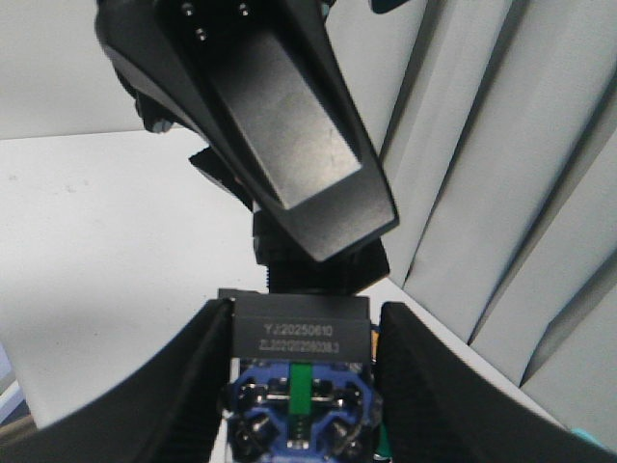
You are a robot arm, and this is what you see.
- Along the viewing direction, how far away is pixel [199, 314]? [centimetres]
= 11.5
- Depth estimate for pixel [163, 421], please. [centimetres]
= 7.2
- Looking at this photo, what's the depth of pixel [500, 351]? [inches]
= 23.8
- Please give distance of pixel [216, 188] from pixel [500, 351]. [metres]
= 0.495
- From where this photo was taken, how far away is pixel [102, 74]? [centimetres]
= 79.4
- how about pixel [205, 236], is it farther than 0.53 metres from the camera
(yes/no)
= Yes
